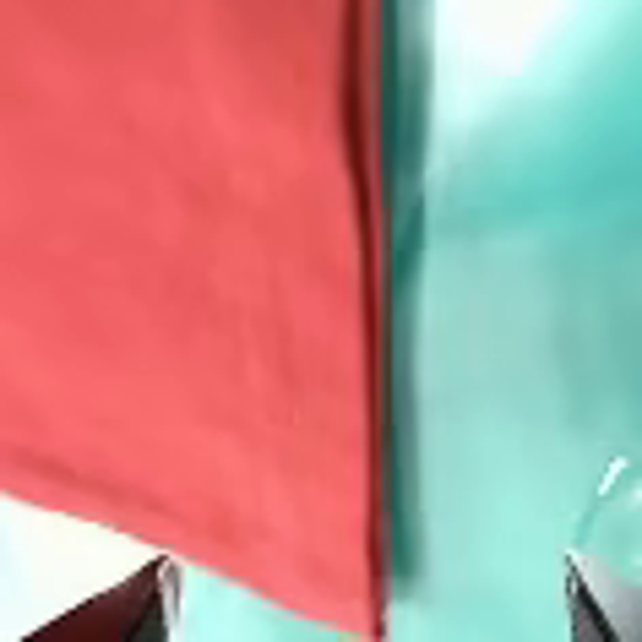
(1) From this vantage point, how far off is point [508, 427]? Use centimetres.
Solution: 18.5 centimetres
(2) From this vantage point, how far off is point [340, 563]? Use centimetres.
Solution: 21.9 centimetres
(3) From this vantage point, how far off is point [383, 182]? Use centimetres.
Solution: 16.6 centimetres
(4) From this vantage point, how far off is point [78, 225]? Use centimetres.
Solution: 19.1 centimetres
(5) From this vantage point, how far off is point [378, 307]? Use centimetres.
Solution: 18.1 centimetres
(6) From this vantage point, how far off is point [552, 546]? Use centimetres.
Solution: 19.7 centimetres
